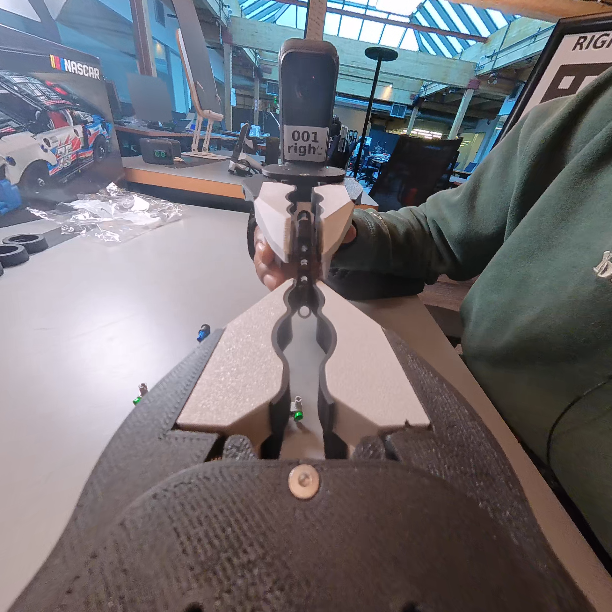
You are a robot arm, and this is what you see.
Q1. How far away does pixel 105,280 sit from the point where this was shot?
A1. ~13.0 in

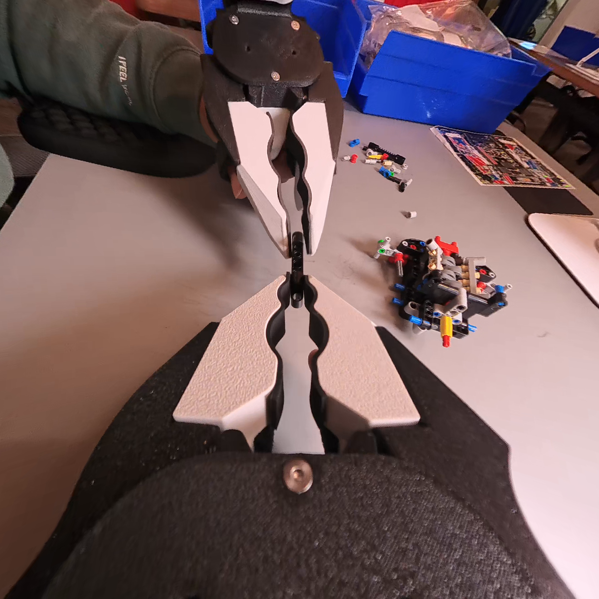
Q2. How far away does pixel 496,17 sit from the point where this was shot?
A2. ~96.3 in

